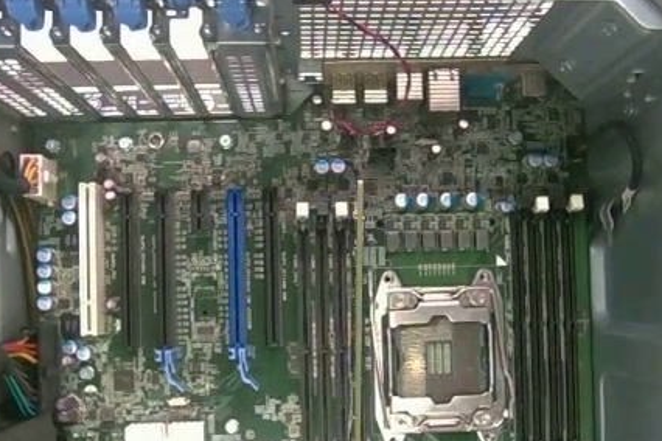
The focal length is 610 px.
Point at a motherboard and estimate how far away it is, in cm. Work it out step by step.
Location: (205, 252)
Opposite edges: (60, 360), (587, 324)
Size in the image = sqrt((587 - 60)^2 + (360 - 324)^2) = 528 px
True size: about 30.5 cm
Depth = focal length * true size / size in the image = 610 * 30.5 / 528 = 35.2 cm
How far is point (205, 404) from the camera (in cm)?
35.2
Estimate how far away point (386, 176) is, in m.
0.359
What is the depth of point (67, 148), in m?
0.355
